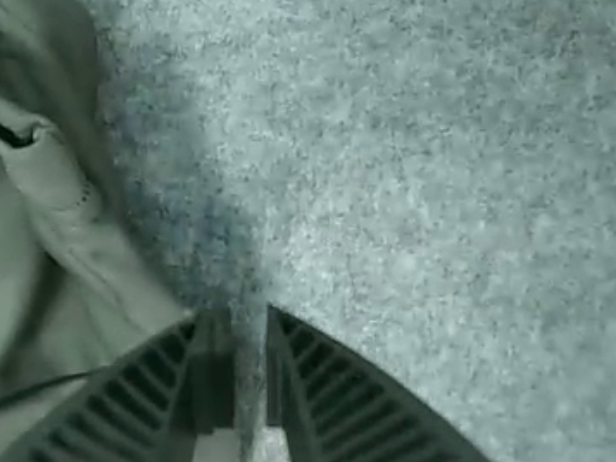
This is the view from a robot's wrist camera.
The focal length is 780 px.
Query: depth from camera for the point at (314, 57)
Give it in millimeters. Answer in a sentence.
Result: Relative to the camera, the point at (314, 57) sits at a depth of 223 mm.
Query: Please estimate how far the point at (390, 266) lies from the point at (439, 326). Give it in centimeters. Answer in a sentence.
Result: Taking depth into account, the point at (390, 266) and the point at (439, 326) are 2.3 cm apart.
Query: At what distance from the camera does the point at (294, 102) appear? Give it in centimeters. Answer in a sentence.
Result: The distance from the camera to the point at (294, 102) is 22.5 cm.
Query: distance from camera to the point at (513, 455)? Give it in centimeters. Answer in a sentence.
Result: Relative to the camera, the point at (513, 455) sits at a depth of 24.2 cm.
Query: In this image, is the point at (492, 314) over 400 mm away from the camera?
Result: no
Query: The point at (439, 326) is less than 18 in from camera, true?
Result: yes
